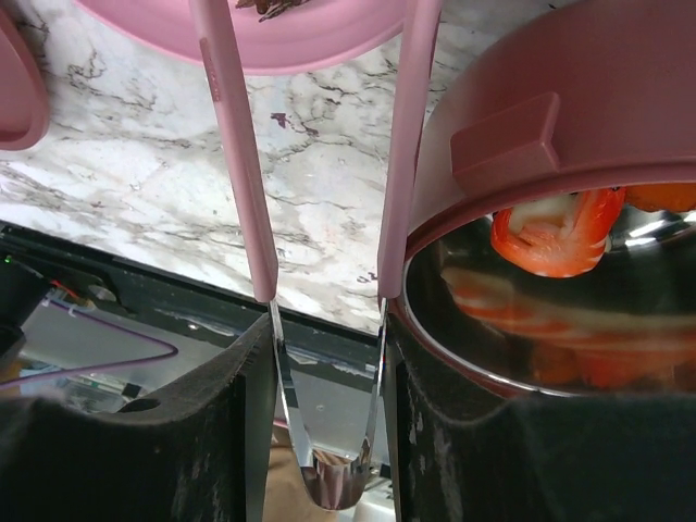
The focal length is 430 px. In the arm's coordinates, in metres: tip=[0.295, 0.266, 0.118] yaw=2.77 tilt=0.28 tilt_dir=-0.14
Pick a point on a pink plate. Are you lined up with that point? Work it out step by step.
Pink plate: pixel (322, 33)
Where the gripper would land: (395, 140)
Error right in the picture ≈ -0.031 m
Error up in the picture ≈ 0.052 m
Picture right, in the arm's axes = (cos(yaw), sin(yaw)) = (cos(2.77), sin(2.77)) = (-0.932, 0.363)
Picture up, in the arm's axes = (-sin(yaw), cos(yaw)) = (-0.363, -0.932)
Move = error right × picture right + error up × picture up = -0.031 × (-0.932, 0.363) + 0.052 × (-0.363, -0.932) = (0.010, -0.060) m
New position = tip + move = (0.295, 0.266) + (0.010, -0.060) = (0.305, 0.206) m
Distance to move = √(0.010² + (-0.060)²) = 0.061 m
Lined up (within 0.02 m)? 0.061 ≥ 0.02, so no
